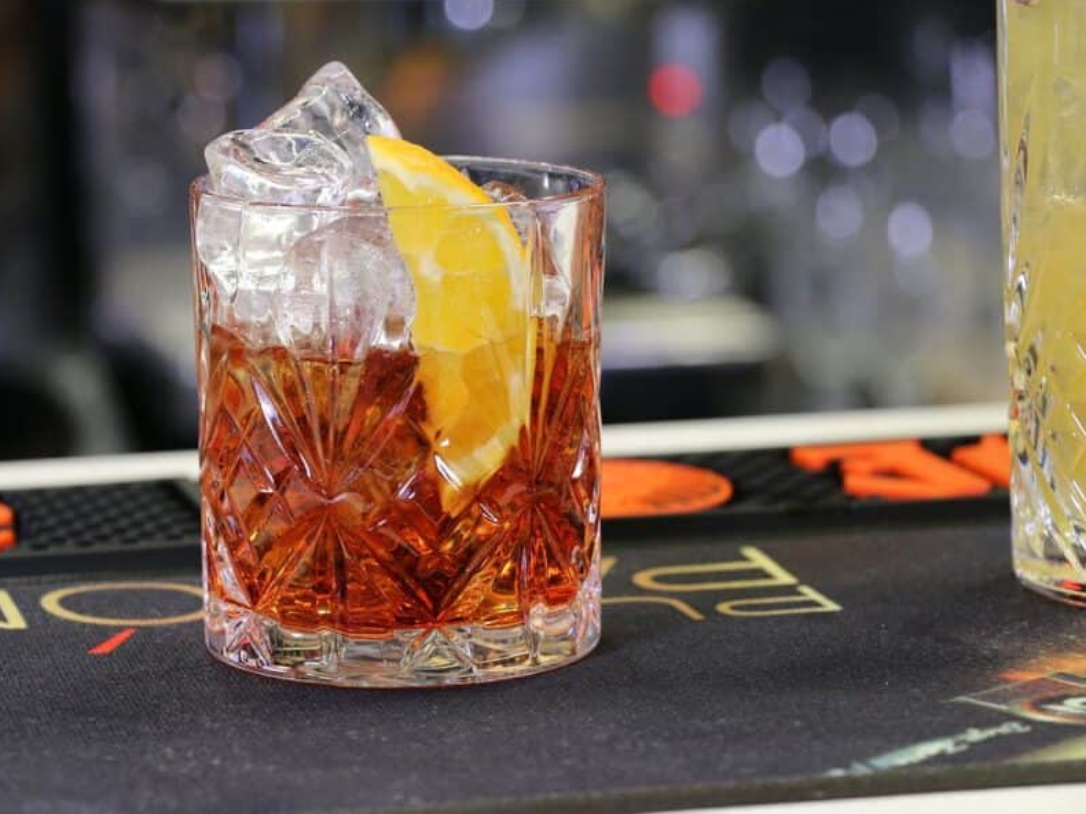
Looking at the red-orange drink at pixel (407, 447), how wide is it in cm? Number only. 8.2
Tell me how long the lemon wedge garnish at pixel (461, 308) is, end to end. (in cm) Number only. 6.5
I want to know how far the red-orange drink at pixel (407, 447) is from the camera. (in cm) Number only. 67.0
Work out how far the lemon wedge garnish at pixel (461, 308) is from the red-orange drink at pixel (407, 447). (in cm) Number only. 3.0
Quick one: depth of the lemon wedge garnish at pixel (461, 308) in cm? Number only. 66.5
